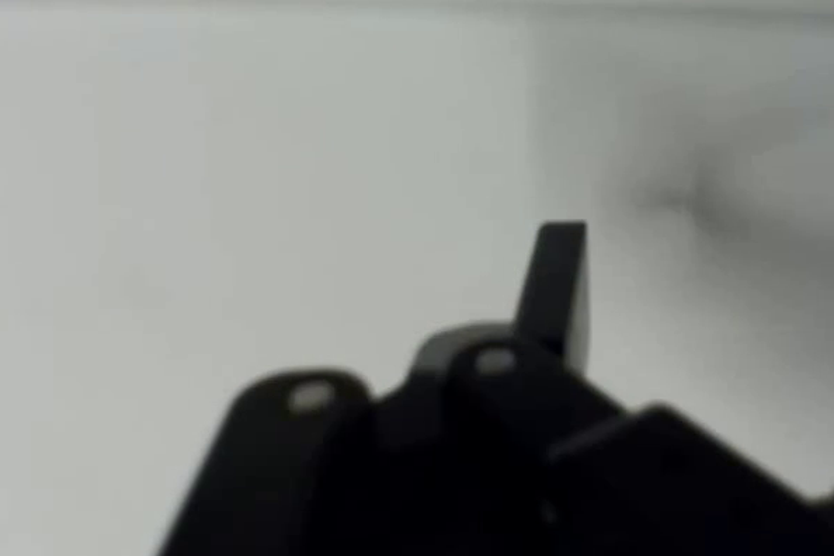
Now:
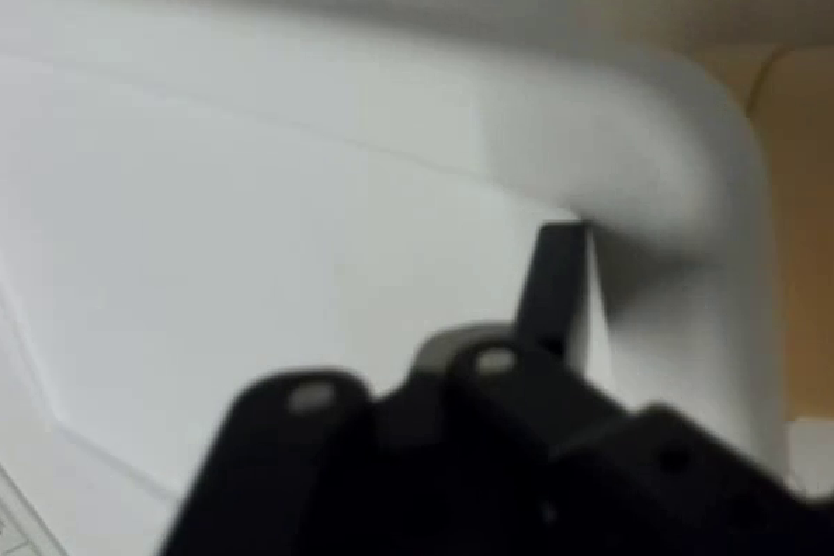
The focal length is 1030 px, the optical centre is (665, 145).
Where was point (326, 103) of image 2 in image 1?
out of view
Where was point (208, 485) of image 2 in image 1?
on the gripper
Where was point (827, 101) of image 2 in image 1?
hidden
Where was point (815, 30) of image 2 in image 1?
hidden
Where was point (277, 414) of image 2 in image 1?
on the gripper
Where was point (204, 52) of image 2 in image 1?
out of view
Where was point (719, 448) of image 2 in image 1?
on the gripper
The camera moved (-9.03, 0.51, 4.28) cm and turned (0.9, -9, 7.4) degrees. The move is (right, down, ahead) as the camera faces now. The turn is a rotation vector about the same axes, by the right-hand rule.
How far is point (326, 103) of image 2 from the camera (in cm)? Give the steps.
Same point in image 1: out of view, so can't triangulate
Estimated depth ≈ 18.1 cm
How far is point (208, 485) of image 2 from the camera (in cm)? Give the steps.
Same point in image 1: it moves with the camera, so can't triangulate
Estimated depth ≈ 9.5 cm
